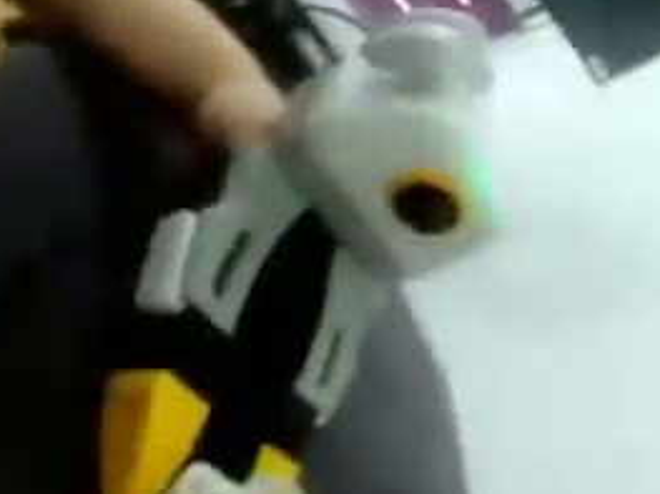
> How much extra depth does the spot at 473,312 have over the spot at 395,402? (in centimetres)
about 51.6 centimetres
> Depth of the spot at 603,204 from the viewer? (in centimetres)
about 103.1 centimetres
> Of the spot at 116,274 and the spot at 465,432, which lies nearer to the camera?
the spot at 116,274
> Which is the far one, the spot at 533,465 or the spot at 535,334?
the spot at 535,334
> Find the real distance, not the image one, between the spot at 395,402 and the spot at 535,334. (in centimetres)
about 47.8 centimetres
> I want to know how far the spot at 116,274 is from the spot at 533,465. (in centimetres)
about 67.5 centimetres
> In the actual world, the spot at 603,204 is how far from the spot at 473,312? (in centimetres)
about 38.2 centimetres
